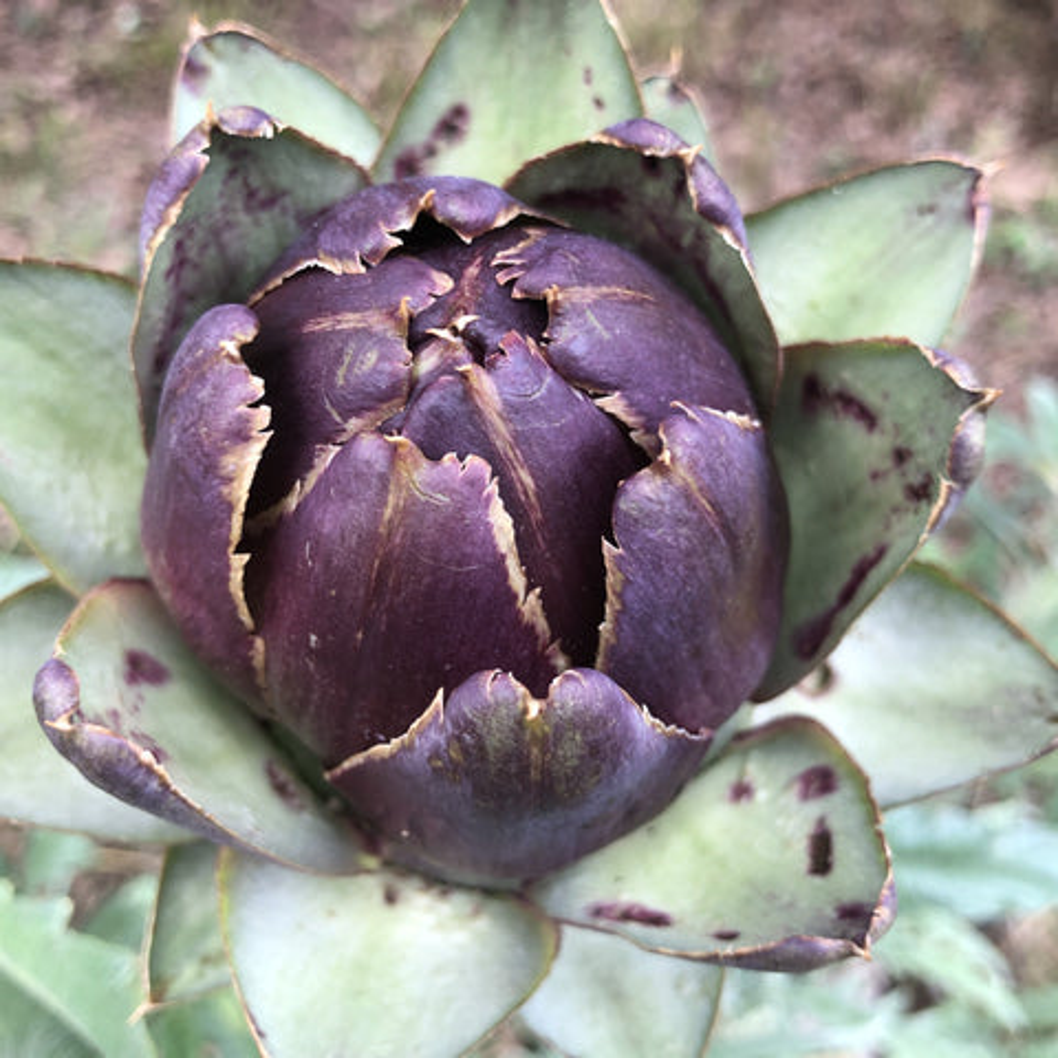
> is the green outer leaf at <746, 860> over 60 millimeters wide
Nope.
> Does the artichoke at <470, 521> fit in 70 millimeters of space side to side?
Nope.
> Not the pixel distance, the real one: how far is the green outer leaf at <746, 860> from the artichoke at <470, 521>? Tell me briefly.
Straight-line distance, the green outer leaf at <746, 860> to the artichoke at <470, 521>: 64 millimeters.
